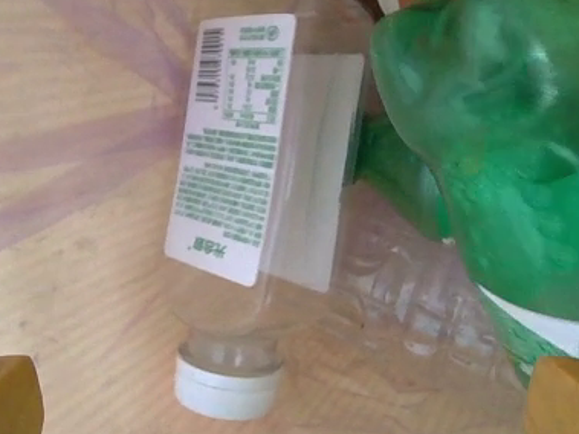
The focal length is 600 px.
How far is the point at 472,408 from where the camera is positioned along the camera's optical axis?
0.243 metres

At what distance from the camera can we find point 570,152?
124 mm

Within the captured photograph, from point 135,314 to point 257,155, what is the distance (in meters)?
0.081

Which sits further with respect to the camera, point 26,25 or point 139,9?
point 139,9

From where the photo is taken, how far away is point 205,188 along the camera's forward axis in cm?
22.0

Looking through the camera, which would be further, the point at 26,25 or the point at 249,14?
the point at 249,14

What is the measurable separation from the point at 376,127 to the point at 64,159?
11.2cm

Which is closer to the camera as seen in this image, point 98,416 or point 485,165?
point 485,165

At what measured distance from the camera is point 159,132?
22.9 cm

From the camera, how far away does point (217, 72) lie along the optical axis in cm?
21.5

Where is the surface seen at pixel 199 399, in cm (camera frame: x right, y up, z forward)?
(-3.3, -6.6, 22.3)

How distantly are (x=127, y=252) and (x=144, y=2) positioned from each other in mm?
92

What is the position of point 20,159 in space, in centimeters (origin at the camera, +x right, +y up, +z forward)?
(-8.4, 1.8, 18.5)

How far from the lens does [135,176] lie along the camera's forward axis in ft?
0.736

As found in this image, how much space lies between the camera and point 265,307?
8.52 inches

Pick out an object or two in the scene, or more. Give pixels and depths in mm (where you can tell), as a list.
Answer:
- green bottle (558,174): 125 mm
- clear white-capped bottle (260,190)

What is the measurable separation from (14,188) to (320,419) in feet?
0.474

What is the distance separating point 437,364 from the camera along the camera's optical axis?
0.794 ft
